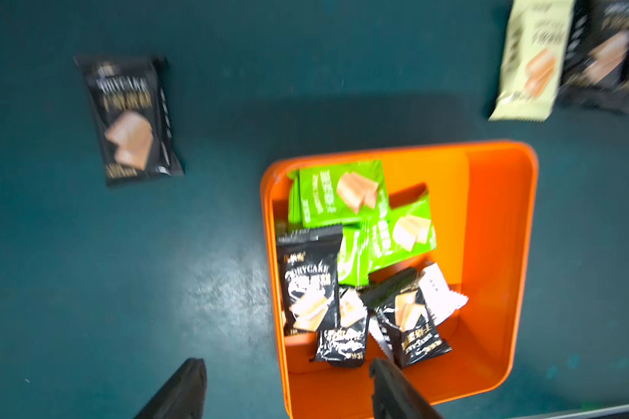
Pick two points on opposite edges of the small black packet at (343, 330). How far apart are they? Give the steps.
True span: about 6.9 cm
Edge pixels: (337, 366), (352, 288)
Apparent span = sqrt((352 - 337)^2 + (366 - 288)^2) = 79 px
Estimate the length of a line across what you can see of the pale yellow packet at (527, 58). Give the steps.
True span: about 4.4 cm
Edge pixels: (503, 54), (562, 66)
Apparent span = sqrt((562 - 503)^2 + (66 - 54)^2) = 60 px
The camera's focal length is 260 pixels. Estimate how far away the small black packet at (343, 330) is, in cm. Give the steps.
Depth = focal length * true span / apparent span = 260 * 6.9 / 79 = 22.7 cm
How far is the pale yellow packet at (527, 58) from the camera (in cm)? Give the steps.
Depth = focal length * true span / apparent span = 260 * 4.4 / 60 = 19.1 cm
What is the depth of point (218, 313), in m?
0.220
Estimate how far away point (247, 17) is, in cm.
17.8
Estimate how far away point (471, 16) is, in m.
0.199
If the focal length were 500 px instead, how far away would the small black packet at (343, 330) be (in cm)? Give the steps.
Depth = focal length * true span / apparent span = 500 * 6.9 / 79 = 43.7 cm
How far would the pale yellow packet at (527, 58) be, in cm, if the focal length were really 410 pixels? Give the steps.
Depth = focal length * true span / apparent span = 410 * 4.4 / 60 = 30.1 cm
